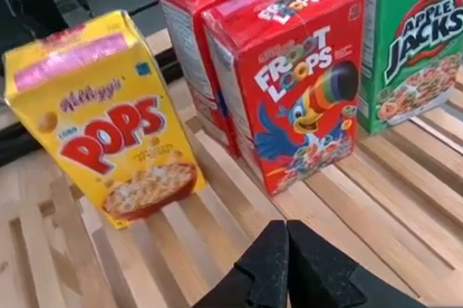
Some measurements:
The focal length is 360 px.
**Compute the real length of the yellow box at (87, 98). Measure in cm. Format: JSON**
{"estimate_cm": 12.8}

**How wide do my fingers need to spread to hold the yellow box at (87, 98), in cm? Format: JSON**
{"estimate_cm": 7.1}

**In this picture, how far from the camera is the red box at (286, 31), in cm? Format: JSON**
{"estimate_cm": 16.5}

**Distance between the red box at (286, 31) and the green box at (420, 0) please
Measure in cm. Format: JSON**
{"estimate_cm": 9.3}

